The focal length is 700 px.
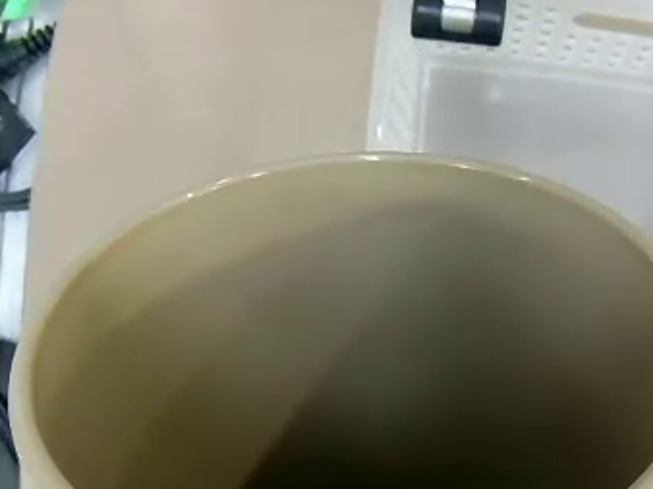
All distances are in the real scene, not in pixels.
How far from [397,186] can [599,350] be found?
1.59 inches

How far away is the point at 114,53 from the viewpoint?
37.8 cm

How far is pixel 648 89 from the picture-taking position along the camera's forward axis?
322 millimetres

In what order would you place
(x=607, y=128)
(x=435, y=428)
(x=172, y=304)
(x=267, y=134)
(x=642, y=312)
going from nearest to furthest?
(x=642, y=312) → (x=172, y=304) → (x=435, y=428) → (x=607, y=128) → (x=267, y=134)

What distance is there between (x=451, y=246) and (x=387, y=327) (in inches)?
0.77

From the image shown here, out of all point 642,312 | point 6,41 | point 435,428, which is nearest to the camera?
point 642,312

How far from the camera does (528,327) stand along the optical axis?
0.359ft

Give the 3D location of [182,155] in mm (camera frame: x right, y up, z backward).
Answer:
(-75, 47, -362)

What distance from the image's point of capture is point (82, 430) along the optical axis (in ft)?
0.289

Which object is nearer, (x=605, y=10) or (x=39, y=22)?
(x=605, y=10)

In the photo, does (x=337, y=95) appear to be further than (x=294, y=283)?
Yes

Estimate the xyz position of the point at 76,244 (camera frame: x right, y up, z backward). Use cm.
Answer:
(-13.6, 0.3, -36.8)

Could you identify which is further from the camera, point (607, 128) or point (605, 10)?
point (607, 128)

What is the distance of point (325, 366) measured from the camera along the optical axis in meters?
0.125

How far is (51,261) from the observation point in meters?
0.370

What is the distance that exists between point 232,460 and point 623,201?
259 mm

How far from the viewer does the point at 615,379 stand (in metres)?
0.093

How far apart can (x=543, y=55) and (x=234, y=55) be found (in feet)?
0.517

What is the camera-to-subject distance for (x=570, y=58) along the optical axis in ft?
1.056

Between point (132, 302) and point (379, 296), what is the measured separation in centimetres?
4.2

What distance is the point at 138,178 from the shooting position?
1.199 feet

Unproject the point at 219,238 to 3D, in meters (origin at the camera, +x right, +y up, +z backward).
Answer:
(-0.017, 0.001, -0.111)

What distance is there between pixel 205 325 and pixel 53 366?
0.033 m
